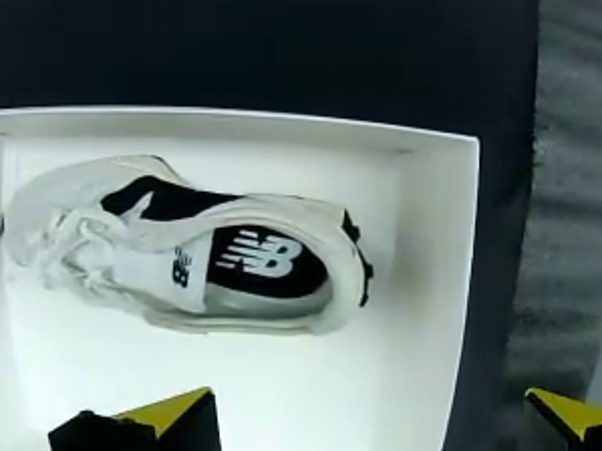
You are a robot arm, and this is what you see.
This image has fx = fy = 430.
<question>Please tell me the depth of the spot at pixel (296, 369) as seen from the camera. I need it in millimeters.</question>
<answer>About 349 millimeters</answer>
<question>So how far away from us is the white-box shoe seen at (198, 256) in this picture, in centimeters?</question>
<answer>About 24.7 centimeters</answer>
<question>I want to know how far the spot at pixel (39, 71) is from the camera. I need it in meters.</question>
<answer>About 0.322 meters</answer>
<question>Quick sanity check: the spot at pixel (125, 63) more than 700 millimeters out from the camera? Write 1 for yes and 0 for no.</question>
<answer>0</answer>
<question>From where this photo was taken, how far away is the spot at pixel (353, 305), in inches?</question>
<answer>About 9.5 inches</answer>
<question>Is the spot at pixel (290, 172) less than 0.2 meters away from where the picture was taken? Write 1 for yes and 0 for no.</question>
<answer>0</answer>
